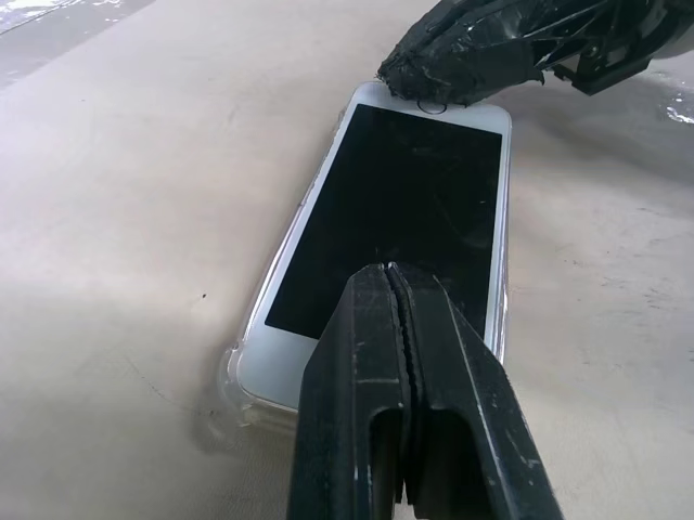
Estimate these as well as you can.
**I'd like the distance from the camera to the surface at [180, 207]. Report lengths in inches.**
5.0 in

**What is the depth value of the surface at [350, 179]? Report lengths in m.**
0.129 m

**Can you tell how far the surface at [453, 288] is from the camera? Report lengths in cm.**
10.9 cm

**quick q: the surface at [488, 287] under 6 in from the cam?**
Yep

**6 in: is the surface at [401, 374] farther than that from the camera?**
Nope

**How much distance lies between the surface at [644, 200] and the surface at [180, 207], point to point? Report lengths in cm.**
15.1 cm

